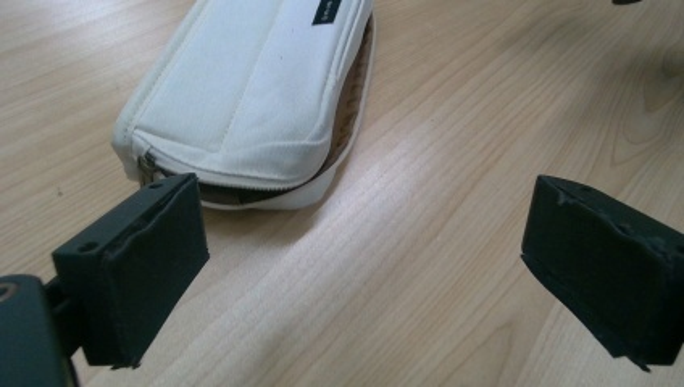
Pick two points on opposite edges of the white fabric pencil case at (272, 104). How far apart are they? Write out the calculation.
True span: about 13.2 cm
Opposite edges: (128, 104), (363, 104)
Span in the image = 363 - 128 = 235 px
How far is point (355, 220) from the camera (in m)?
0.189
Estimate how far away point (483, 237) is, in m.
0.190
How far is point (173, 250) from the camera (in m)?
0.078
